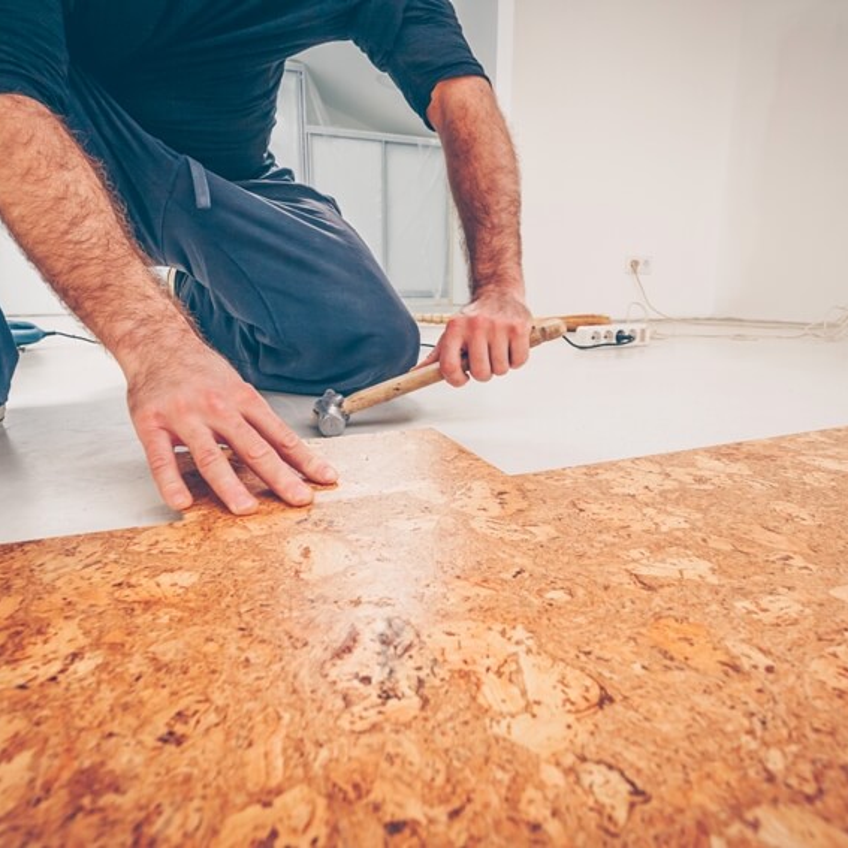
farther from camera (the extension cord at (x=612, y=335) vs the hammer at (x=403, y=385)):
extension cord
